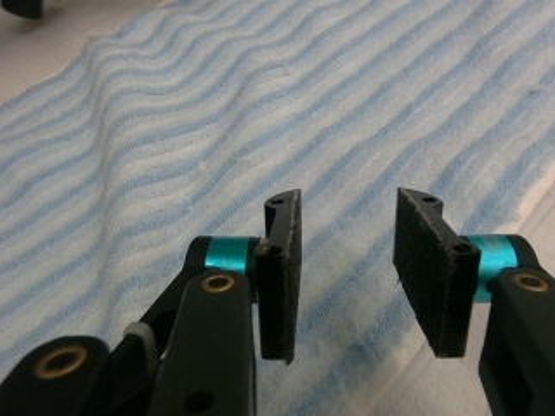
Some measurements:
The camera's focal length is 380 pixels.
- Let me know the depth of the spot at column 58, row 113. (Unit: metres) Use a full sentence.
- The spot at column 58, row 113 appears at a camera distance of 0.22 m.
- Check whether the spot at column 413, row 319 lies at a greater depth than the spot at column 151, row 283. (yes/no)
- No
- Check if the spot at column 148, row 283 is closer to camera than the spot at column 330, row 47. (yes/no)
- Yes
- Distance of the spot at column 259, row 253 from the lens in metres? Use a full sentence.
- From the viewpoint of this photo, the spot at column 259, row 253 is 0.08 m away.
